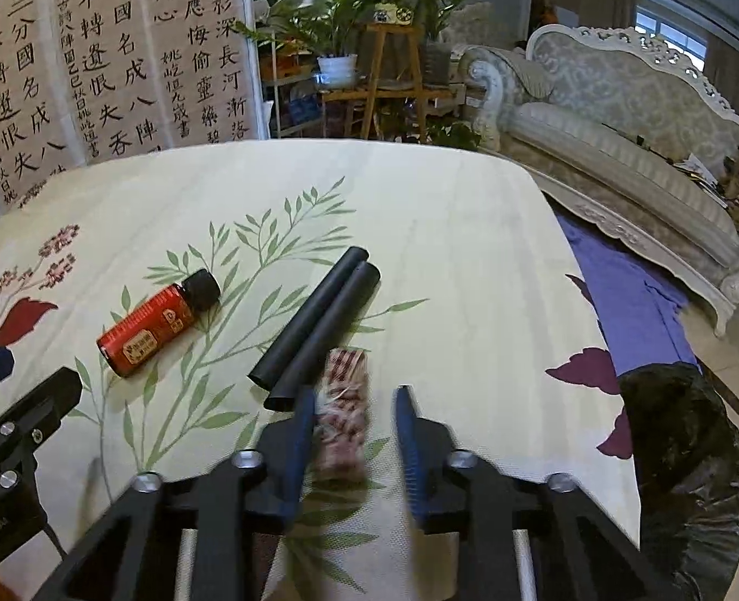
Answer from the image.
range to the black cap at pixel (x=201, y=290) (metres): 0.155
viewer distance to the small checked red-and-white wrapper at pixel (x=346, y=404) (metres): 0.116
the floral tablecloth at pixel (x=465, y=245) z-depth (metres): 0.206
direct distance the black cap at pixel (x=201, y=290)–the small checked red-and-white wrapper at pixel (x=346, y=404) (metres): 0.096
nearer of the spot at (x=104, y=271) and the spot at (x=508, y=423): spot at (x=508, y=423)
